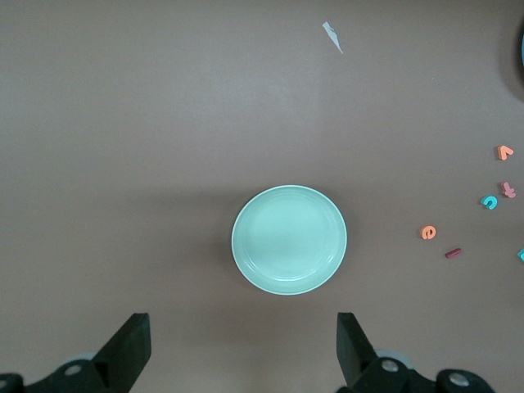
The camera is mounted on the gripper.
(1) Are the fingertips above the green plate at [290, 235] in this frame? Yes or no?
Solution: No.
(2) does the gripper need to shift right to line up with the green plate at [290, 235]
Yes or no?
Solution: Yes.
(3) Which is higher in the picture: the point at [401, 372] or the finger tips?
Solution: In the picture, the finger tips appear higher than the point at [401, 372].
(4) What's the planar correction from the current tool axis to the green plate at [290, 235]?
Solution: It's 55 mm to the right and 35 mm down in the gripper's frame.
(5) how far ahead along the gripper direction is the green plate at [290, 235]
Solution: 395 mm along the approach axis.
